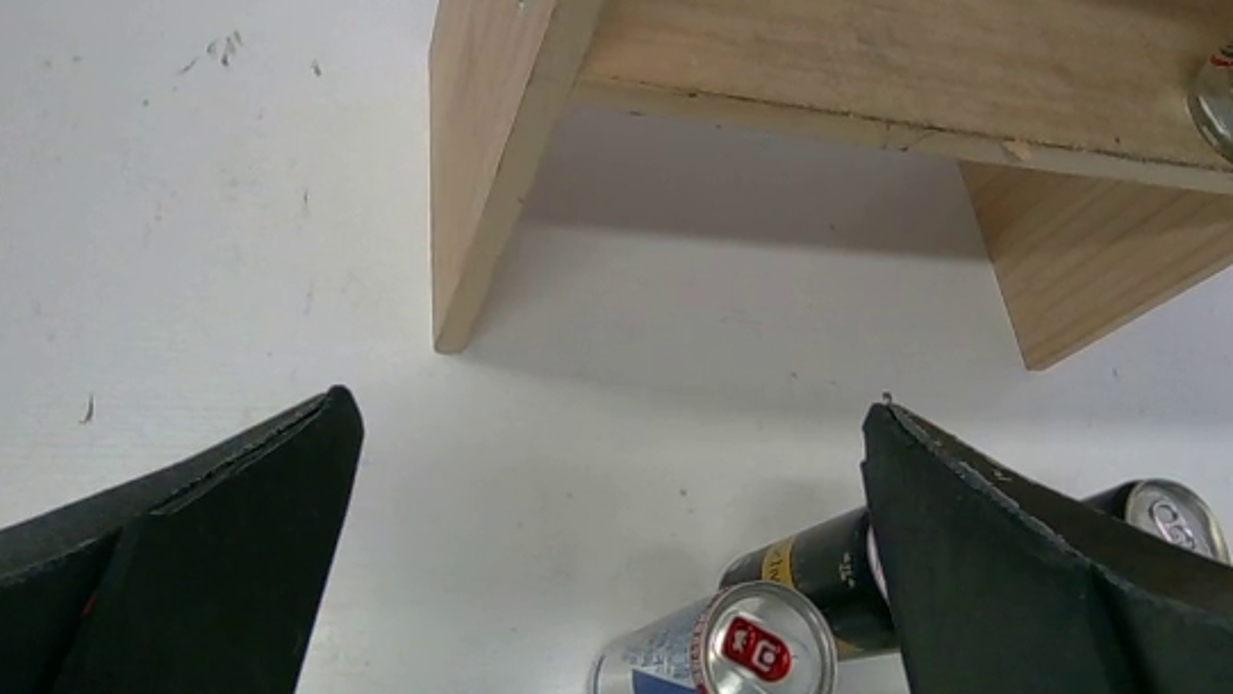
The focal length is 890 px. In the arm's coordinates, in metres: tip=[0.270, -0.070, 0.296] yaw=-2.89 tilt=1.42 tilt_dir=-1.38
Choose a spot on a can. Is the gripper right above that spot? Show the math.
Can: pixel (733, 670)
Spot straight below the gripper: (399, 668)
Gap right in the picture ≈ 0.098 m
Gap up in the picture ≈ -0.012 m
Picture right, in the arm's axes = (cos(yaw), sin(yaw)) = (cos(-2.89), sin(-2.89)) = (-0.969, -0.249)
Picture up, in the arm's axes = (-sin(yaw), cos(yaw)) = (0.249, -0.969)
Move = gap right × picture right + gap up × picture up = 0.098 × (-0.969, -0.249) + (-0.012) × (0.249, -0.969) = (-0.098, -0.013) m
Target = tip + move = (0.270, -0.070) + (-0.098, -0.013) = (0.172, -0.083) m
Distance to move = √((-0.098)² + (-0.013)²) = 0.099 m
Lined up (within 0.02 m)? 0.099 ≥ 0.02, so no
